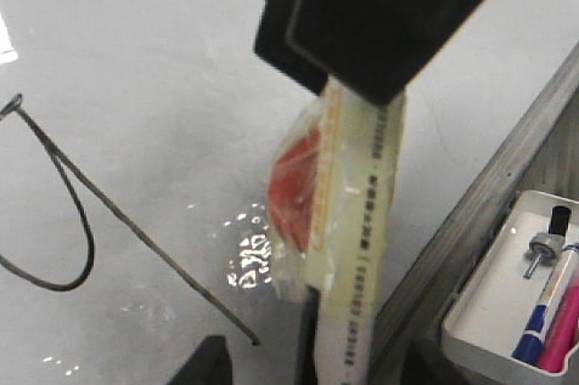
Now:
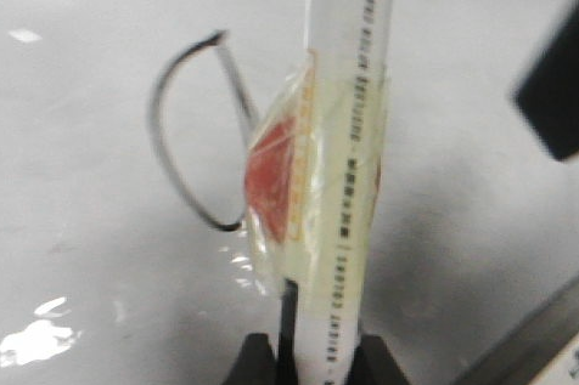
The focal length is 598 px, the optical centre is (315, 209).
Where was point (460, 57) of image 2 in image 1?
hidden
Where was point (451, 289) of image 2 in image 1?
hidden
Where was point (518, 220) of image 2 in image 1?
hidden
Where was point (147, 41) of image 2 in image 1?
out of view
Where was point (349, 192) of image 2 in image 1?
moved
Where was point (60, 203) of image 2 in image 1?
out of view
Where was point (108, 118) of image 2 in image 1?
out of view
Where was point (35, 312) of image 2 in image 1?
out of view
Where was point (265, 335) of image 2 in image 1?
on the gripper
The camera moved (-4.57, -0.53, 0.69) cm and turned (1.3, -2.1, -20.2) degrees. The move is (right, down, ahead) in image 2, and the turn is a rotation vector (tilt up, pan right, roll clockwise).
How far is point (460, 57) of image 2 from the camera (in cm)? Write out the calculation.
In image 1: hidden, so can't triangulate
Depth ≈ 28.3 cm
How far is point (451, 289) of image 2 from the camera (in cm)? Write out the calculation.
In image 1: hidden, so can't triangulate
Depth ≈ 25.0 cm
